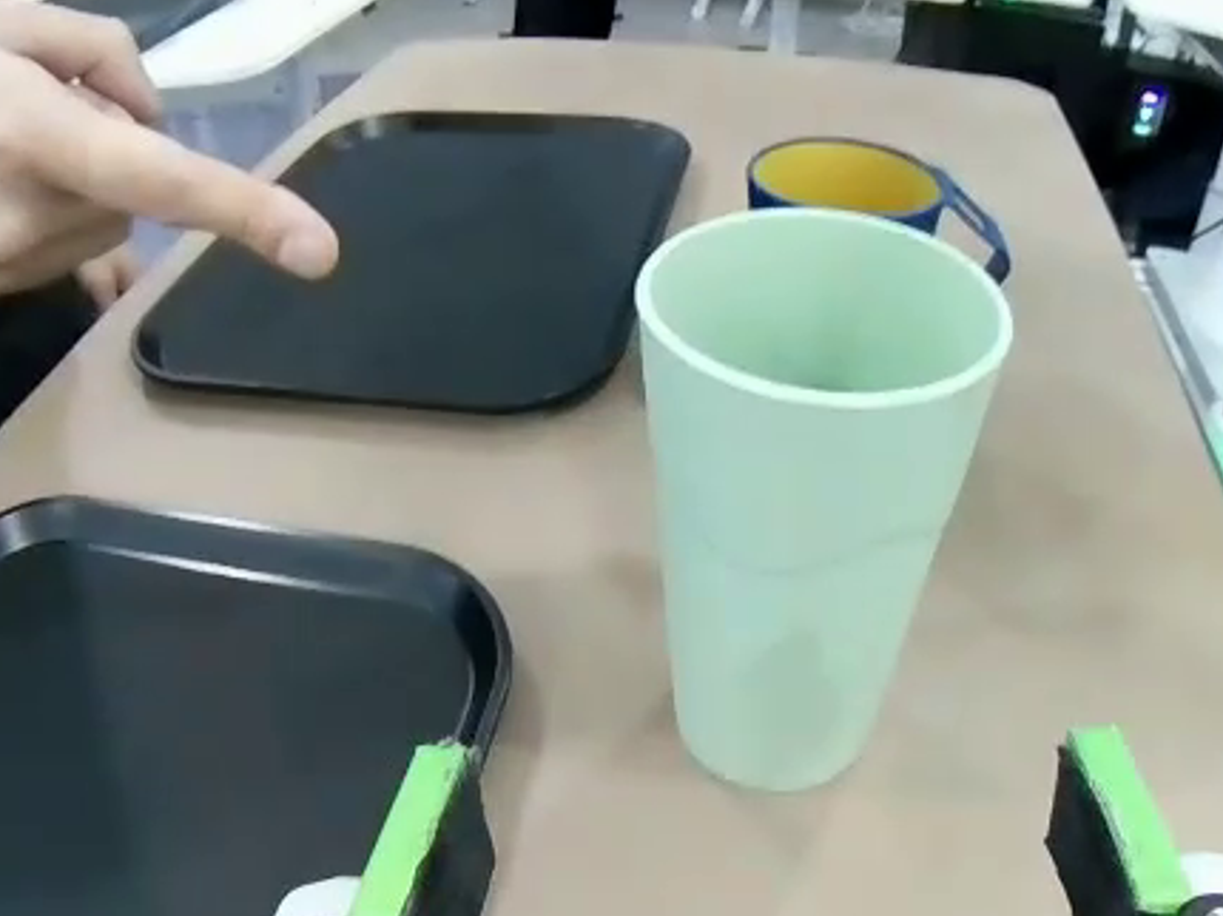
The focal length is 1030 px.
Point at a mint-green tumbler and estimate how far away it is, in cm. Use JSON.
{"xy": [817, 490], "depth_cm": 21.8}
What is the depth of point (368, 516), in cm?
39.5
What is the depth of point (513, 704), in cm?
33.3
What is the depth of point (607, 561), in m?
0.387
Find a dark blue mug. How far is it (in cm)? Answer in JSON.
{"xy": [863, 186], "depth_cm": 42.5}
